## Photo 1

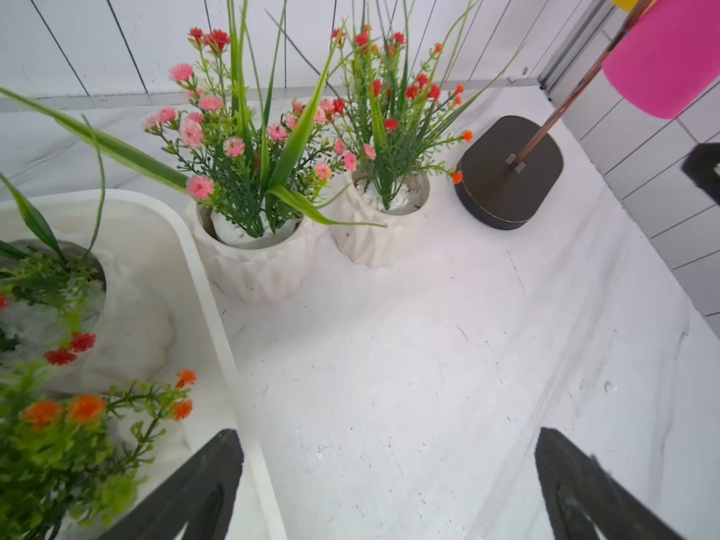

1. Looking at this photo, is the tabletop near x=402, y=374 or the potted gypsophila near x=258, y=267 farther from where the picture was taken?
the tabletop
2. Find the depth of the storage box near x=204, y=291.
191 millimetres
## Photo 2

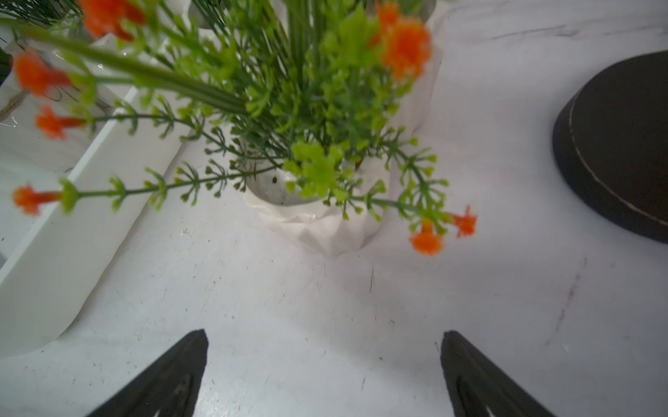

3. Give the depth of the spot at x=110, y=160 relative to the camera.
172 millimetres
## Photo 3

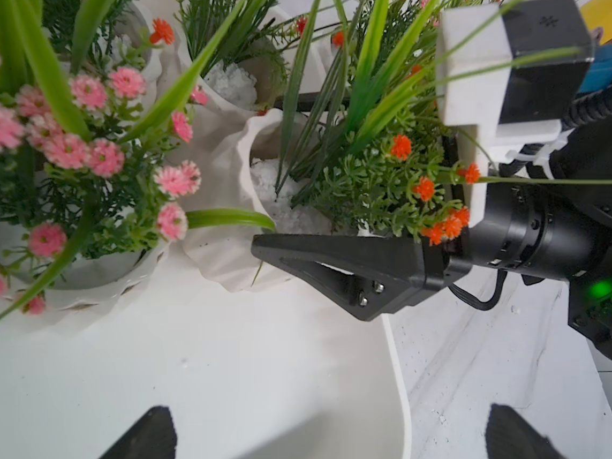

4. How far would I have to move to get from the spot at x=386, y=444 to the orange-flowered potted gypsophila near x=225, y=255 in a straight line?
164 millimetres
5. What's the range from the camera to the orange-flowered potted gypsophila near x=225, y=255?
212 millimetres
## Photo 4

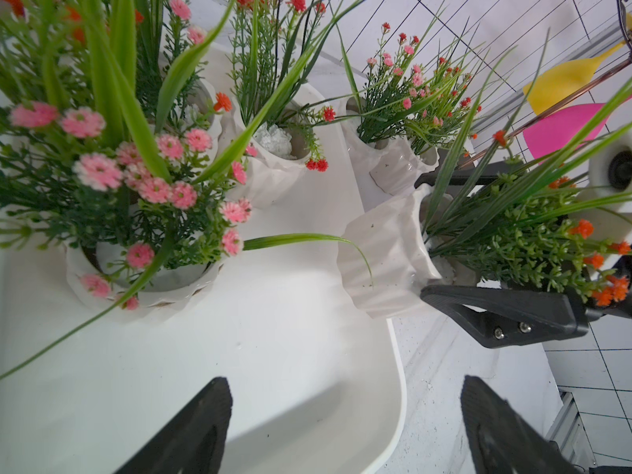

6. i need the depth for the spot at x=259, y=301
262 millimetres
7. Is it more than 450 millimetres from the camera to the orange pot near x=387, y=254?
no
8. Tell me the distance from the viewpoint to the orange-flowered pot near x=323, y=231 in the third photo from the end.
121 millimetres
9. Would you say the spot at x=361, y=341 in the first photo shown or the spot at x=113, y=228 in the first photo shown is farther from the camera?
the spot at x=361, y=341 in the first photo shown
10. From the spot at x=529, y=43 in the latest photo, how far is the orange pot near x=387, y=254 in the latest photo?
675 millimetres
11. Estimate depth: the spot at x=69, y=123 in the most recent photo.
97 millimetres
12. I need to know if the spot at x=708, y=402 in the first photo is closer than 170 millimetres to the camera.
no
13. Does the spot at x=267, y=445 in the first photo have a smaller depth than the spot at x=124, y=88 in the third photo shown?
no
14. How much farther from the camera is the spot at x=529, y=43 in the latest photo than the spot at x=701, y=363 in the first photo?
172 millimetres
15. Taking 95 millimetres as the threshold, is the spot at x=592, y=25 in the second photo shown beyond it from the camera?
yes
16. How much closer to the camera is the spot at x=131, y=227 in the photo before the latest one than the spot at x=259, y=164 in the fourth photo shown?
107 millimetres
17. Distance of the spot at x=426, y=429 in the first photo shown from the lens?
258 millimetres
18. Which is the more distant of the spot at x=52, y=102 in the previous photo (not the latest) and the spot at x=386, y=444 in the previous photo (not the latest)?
the spot at x=386, y=444 in the previous photo (not the latest)
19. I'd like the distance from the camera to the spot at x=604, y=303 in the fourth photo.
127 millimetres
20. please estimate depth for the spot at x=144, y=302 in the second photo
192 millimetres
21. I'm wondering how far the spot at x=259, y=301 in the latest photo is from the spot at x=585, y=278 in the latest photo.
242 millimetres
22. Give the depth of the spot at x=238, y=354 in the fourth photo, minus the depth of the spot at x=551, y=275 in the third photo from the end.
88 millimetres
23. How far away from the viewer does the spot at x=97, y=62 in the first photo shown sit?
317 millimetres
